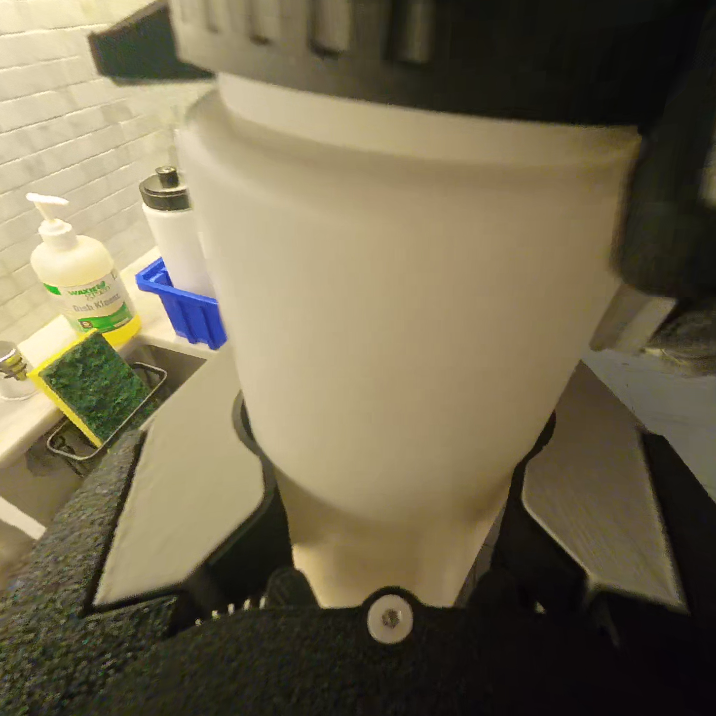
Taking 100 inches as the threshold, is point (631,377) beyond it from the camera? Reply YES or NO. NO.
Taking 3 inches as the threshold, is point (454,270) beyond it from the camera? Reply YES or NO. NO.
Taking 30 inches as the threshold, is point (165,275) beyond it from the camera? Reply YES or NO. NO.
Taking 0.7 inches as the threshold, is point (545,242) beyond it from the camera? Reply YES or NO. YES.
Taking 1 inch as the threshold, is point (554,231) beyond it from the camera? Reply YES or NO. YES.
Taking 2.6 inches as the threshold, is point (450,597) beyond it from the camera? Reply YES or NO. YES.
